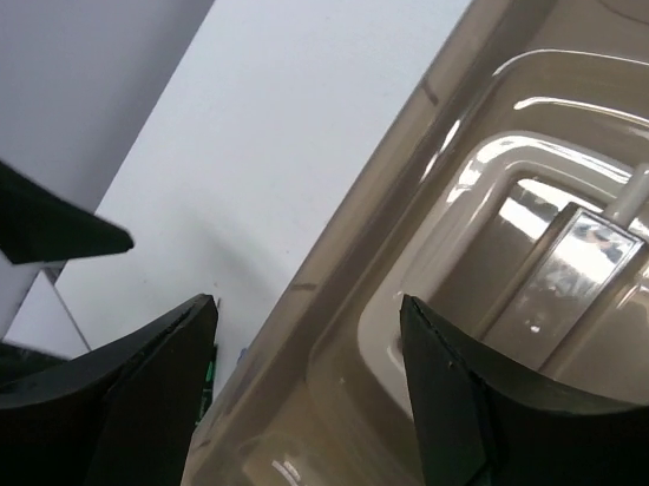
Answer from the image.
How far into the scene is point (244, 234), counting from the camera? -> It's about 0.506 m away.
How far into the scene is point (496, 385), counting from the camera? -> It's about 0.078 m away.
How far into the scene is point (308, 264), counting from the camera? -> It's about 0.219 m away.
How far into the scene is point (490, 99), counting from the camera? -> It's about 0.185 m away.
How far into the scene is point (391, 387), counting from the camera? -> It's about 0.178 m away.
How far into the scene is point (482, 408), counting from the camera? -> It's about 0.075 m away.
